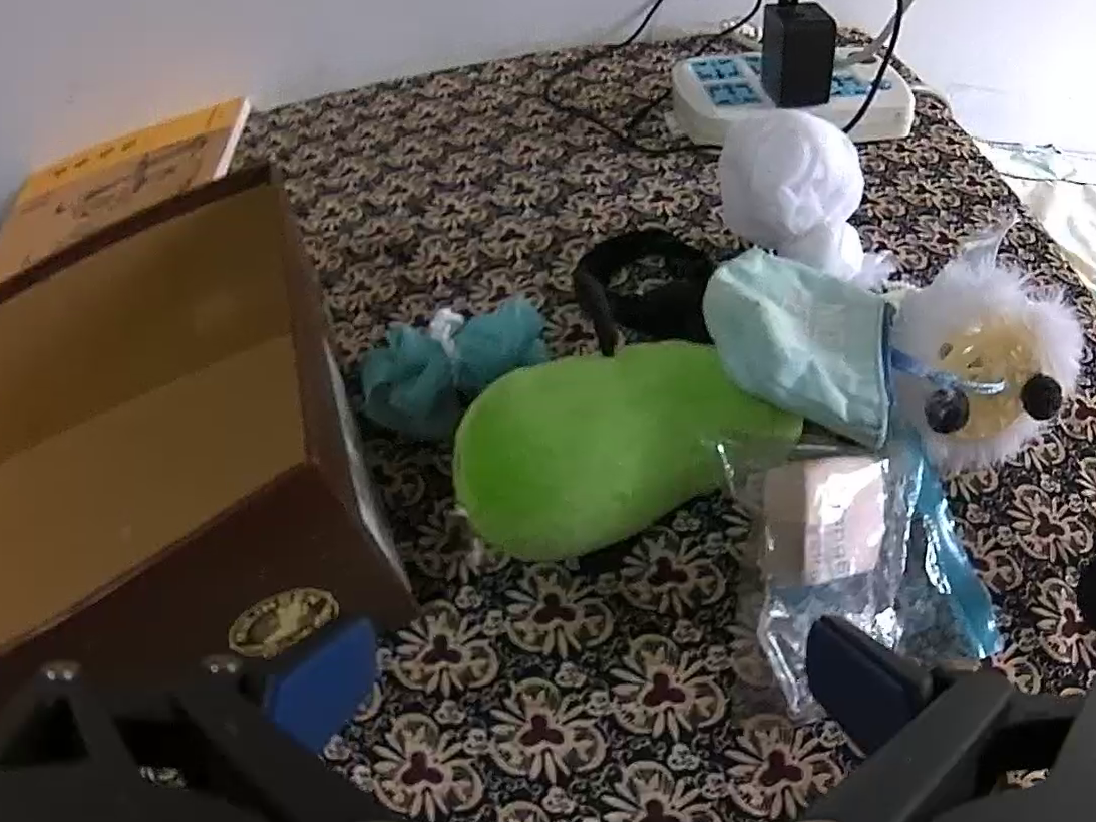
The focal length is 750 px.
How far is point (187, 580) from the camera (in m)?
0.199
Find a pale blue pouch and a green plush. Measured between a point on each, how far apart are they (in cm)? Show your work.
Pale blue pouch: at (799, 338), depth ≈ 27.0 cm
Green plush: at (577, 452), depth ≈ 25.7 cm
Difference in the image plane ≈ 9.2 cm
Depth difference = 27.0 - 25.7 = 1.3 cm
Straight-line distance = √(difference in the image plane² + depth difference²) = √(9.2² + 1.3²) = 9.3 cm
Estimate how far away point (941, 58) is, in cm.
63.7
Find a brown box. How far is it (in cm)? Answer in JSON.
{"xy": [108, 461], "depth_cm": 34.1}
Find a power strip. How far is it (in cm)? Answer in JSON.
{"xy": [716, 89], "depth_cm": 46.8}
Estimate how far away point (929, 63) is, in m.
0.641
